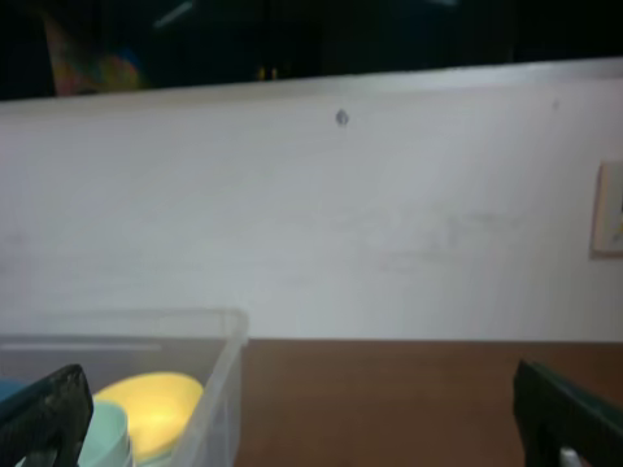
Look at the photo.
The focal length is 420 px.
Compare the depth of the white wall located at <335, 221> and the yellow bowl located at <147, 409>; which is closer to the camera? The yellow bowl.
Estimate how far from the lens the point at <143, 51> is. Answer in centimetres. 61.7cm.
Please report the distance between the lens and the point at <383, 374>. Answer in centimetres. 55.2cm.
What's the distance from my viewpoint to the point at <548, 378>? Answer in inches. 3.2in.
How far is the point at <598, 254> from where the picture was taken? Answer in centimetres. 59.7cm.
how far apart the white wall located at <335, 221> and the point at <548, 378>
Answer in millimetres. 538mm.
